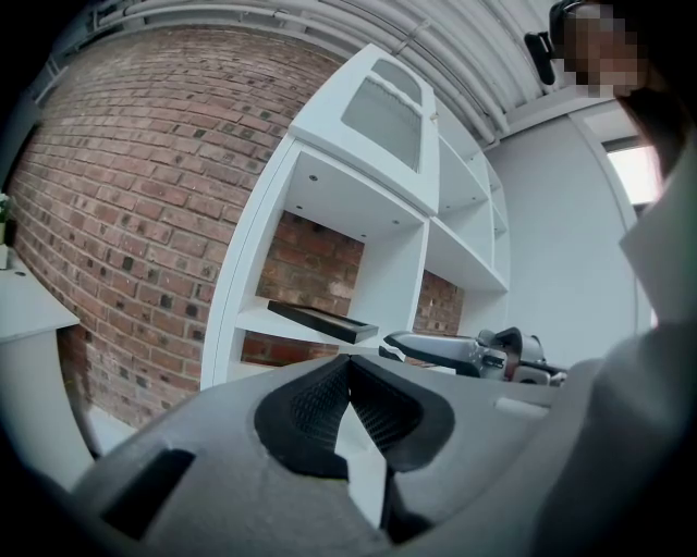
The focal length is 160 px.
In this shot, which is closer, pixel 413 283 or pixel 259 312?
pixel 259 312

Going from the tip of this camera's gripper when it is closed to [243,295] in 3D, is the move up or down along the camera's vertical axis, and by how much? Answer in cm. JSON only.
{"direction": "up", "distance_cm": 3.1}

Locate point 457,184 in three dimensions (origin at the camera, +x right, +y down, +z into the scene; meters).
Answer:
(0.418, -0.352, 0.517)

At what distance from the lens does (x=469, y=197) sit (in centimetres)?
55.4

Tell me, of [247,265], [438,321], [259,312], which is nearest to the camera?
[247,265]

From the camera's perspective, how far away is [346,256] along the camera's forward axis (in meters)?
0.558

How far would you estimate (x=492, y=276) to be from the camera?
1.645 feet

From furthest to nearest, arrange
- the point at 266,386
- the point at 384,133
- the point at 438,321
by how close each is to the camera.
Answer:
the point at 438,321 > the point at 384,133 > the point at 266,386

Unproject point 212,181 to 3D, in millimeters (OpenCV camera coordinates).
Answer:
(-406, -283, 365)

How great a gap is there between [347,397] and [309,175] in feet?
0.972

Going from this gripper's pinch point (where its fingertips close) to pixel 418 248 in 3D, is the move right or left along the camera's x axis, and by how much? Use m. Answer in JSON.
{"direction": "right", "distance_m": 0.125}

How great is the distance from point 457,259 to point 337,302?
415 mm

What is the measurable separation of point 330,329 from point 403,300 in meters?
0.166

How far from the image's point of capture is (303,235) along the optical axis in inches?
19.31

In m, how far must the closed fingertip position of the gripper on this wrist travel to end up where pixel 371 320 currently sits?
0.259

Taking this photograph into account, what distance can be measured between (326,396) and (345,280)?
48.3 cm

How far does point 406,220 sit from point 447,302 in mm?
725

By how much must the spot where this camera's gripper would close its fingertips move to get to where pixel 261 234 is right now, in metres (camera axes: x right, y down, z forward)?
(-0.108, -0.101, 0.062)

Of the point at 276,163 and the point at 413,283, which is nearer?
the point at 276,163

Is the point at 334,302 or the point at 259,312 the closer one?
the point at 259,312

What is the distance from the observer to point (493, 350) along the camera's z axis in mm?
110

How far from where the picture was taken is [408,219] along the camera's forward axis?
302mm

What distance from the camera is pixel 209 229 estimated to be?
1.212 ft

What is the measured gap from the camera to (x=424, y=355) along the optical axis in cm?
12.7

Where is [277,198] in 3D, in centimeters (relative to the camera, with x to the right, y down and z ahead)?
(-8.9, -9.6, 18.3)

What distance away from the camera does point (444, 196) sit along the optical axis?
0.604m

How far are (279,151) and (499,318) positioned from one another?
0.988m
